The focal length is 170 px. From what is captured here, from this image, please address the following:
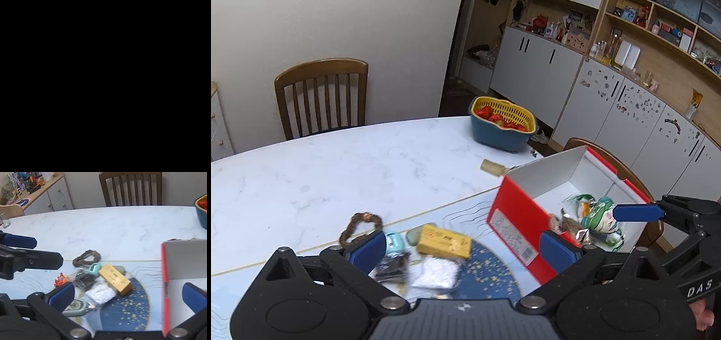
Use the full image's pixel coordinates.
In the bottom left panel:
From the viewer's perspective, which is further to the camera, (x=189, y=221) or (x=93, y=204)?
(x=93, y=204)

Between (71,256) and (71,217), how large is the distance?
0.250 metres

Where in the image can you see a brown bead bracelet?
[86, 257]

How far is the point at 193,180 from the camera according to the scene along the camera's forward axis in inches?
42.47

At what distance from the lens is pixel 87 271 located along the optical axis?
41.6 centimetres

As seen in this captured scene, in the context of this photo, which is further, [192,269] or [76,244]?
[76,244]

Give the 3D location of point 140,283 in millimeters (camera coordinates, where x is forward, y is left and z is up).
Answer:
(378, -84, -64)

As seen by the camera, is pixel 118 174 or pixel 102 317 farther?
pixel 118 174

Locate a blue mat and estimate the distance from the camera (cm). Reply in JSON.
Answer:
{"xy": [128, 307], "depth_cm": 34.0}

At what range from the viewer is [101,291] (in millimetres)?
368

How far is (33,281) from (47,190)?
32.73 inches

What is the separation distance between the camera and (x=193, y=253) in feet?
0.978

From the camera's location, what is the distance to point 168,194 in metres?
1.213

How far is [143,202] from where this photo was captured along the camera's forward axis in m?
1.233

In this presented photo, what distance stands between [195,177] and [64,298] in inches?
52.80

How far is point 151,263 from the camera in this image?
1.357 feet

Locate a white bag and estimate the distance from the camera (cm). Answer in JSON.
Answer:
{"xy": [101, 294], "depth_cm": 36.1}

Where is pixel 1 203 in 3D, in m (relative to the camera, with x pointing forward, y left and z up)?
(0.927, 0.686, 0.325)

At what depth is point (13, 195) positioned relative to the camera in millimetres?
1024

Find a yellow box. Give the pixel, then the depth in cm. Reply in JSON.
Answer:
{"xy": [115, 279], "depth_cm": 35.7}

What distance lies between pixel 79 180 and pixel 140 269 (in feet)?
3.752
